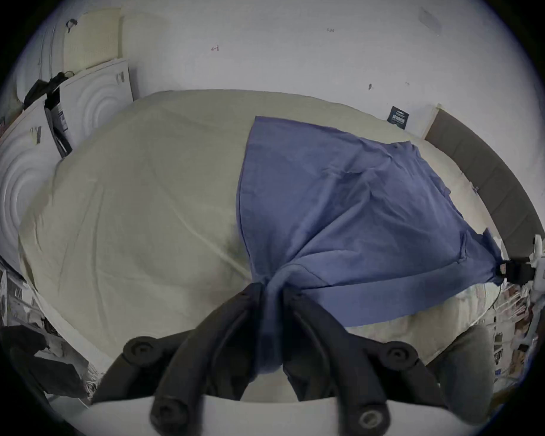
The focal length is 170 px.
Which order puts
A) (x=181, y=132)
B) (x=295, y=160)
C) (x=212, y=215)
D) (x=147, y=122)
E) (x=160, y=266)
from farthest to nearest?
1. (x=147, y=122)
2. (x=181, y=132)
3. (x=295, y=160)
4. (x=212, y=215)
5. (x=160, y=266)

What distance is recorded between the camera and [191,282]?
15.7 centimetres

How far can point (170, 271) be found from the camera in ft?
0.522

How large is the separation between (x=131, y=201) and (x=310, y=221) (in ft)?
0.893

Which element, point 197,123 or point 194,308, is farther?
point 197,123

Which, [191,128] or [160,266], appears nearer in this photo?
[160,266]

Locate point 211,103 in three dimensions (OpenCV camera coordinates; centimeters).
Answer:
(-23.2, -43.7, 51.7)

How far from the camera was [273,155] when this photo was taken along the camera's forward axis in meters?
0.295

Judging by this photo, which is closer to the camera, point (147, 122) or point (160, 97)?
point (147, 122)

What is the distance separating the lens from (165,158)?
10.70 inches

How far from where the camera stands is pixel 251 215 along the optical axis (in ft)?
0.671

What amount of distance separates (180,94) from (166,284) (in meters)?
0.980

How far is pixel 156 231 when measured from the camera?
0.604ft

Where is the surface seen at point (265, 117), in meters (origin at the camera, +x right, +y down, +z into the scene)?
(-0.018, -0.271, 0.402)

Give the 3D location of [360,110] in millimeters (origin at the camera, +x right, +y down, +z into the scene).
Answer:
(587, -714, 872)

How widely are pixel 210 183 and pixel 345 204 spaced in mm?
202

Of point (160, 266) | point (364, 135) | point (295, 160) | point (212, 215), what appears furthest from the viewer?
point (364, 135)

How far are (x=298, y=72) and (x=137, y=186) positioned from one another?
1017mm

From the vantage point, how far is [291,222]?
0.200 meters

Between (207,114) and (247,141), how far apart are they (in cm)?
22.7

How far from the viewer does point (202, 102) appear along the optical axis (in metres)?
0.524

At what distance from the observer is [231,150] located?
0.301 m

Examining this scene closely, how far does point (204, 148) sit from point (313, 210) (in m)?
0.240
